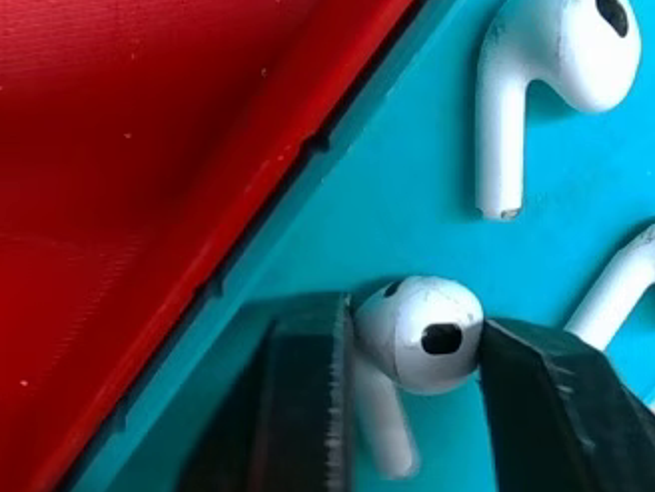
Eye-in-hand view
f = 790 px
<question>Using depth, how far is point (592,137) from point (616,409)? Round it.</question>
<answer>~4 cm</answer>
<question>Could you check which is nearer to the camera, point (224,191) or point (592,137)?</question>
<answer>point (224,191)</answer>
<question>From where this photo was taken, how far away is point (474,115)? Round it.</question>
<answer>~10 cm</answer>
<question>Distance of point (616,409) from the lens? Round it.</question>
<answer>~7 cm</answer>
